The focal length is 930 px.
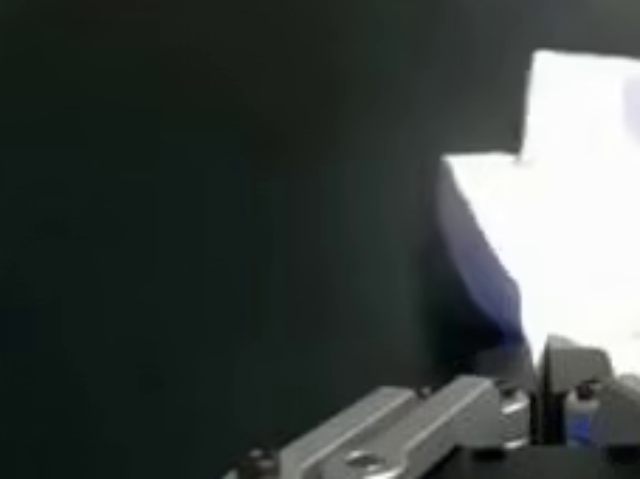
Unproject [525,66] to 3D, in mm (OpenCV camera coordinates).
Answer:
(72, -60, 313)

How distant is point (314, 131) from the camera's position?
1.043 feet

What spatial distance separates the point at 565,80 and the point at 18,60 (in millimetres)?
217

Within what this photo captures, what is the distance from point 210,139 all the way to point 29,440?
0.365 ft

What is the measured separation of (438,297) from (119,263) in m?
0.101

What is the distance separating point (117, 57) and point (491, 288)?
18.6 centimetres

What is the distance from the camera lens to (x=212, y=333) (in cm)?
27.6

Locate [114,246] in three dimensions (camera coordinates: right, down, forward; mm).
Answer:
(-62, 1, 308)

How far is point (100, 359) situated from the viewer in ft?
0.922

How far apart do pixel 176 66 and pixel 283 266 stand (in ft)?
0.365

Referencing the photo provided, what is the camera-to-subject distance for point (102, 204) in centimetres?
32.1

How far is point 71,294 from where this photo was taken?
0.299 m

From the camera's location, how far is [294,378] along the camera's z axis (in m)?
0.260

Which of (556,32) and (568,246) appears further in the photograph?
(556,32)

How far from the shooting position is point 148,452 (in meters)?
0.259

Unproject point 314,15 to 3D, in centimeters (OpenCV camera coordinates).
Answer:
(-0.2, -8.7, 35.9)

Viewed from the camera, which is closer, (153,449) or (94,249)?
(153,449)

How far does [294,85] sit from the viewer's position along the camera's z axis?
33.5 cm

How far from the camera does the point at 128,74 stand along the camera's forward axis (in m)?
0.362

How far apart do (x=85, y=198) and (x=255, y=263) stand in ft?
0.231
